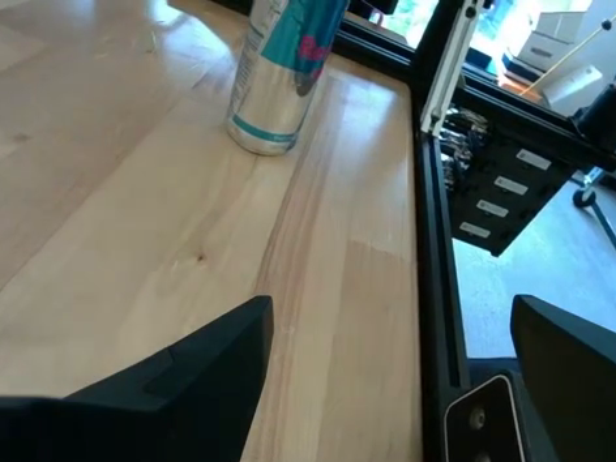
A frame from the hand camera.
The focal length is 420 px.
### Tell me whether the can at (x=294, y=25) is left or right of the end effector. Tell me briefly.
Left, judging by the image.

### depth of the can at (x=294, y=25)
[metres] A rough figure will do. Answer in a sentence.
I'd estimate 0.25 meters.

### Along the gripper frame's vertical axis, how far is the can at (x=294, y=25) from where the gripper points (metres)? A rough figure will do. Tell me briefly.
Around 0.09 meters up, I think.

